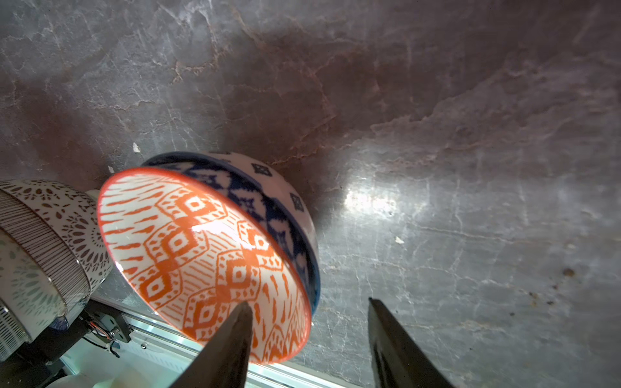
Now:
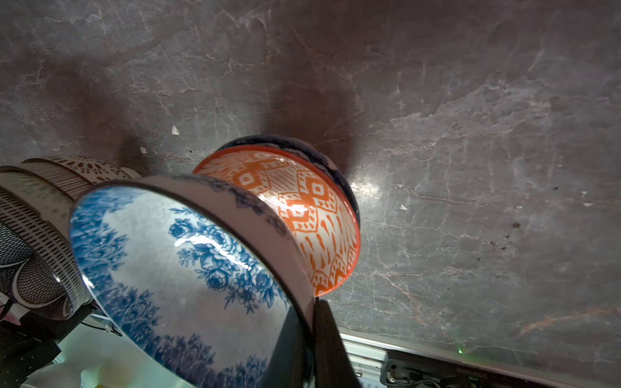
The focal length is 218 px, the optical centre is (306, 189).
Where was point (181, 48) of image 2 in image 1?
[128, 55]
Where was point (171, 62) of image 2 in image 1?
[121, 72]
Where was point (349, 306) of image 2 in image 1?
[344, 354]
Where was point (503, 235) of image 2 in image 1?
[548, 285]
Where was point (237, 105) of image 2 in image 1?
[191, 117]
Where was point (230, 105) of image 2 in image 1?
[184, 117]
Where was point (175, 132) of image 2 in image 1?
[136, 149]
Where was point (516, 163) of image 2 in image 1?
[563, 183]
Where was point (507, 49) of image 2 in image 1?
[535, 13]
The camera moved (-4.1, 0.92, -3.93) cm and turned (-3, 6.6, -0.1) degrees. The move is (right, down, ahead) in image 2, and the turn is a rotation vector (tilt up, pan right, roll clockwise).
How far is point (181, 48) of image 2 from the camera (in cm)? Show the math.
In image 1: (128, 55)
Lens distortion: small, but non-square pixels can throw off triangulation
Depth: about 16.8 cm
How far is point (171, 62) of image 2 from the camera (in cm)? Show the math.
In image 1: (121, 72)
Lens distortion: small, but non-square pixels can throw off triangulation
Depth: about 17.5 cm
